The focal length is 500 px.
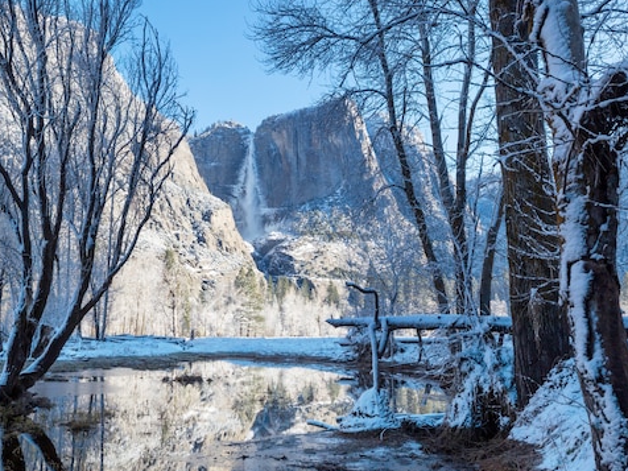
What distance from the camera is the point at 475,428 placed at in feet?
21.2

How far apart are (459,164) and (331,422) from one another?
17.2 ft

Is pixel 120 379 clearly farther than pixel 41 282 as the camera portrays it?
Yes

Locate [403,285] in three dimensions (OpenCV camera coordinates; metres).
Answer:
(4.90, 2.78, 27.93)

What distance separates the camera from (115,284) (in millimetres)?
54414

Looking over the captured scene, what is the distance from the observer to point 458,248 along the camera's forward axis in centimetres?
781

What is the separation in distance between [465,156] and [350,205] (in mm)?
3229

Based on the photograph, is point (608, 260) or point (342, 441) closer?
point (608, 260)

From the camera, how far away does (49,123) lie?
8.46 metres

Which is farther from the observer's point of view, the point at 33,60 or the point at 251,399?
the point at 251,399

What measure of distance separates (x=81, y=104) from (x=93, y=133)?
0.95 meters

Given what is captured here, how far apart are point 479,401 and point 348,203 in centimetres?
674

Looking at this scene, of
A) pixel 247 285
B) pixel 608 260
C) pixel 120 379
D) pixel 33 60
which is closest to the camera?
pixel 608 260

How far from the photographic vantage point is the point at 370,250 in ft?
92.5

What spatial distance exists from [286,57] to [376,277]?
19.6 m

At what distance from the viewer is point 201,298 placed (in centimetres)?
6966

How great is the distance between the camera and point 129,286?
61.2 metres

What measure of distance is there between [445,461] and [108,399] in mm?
8418

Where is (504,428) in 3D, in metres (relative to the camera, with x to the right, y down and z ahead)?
(2.32, 2.35, 6.20)

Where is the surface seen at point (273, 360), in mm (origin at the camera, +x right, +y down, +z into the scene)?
(-2262, 7004, 27936)

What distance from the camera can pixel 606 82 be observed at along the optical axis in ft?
8.63

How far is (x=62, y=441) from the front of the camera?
6584 millimetres

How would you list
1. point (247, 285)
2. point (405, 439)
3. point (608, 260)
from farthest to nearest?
point (247, 285), point (405, 439), point (608, 260)
